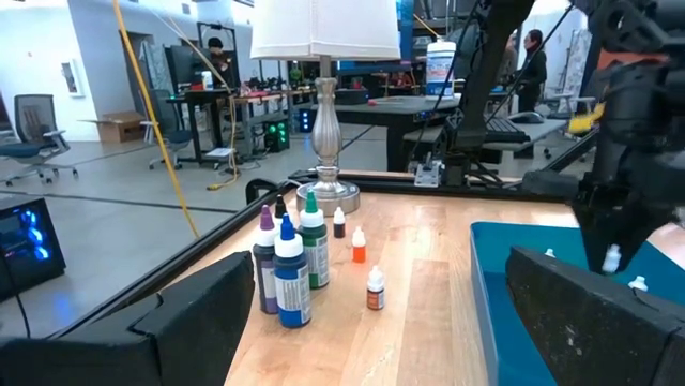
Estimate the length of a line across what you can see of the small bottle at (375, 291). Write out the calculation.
Physical size ≈ 4.7 cm
Endpoints: (375, 266), (375, 309)
Apparent size = 309 - 266 = 43 px
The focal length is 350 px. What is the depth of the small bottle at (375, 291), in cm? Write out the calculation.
Distance from the camera = focal length · physical size / apparent size = 350 · 4.7 / 43 = 38.3 cm
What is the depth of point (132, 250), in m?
2.19
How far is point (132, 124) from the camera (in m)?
5.14
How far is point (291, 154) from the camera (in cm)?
426.3
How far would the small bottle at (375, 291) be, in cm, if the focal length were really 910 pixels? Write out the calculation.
Distance from the camera = focal length · physical size / apparent size = 910 · 4.7 / 43 = 99.5 cm
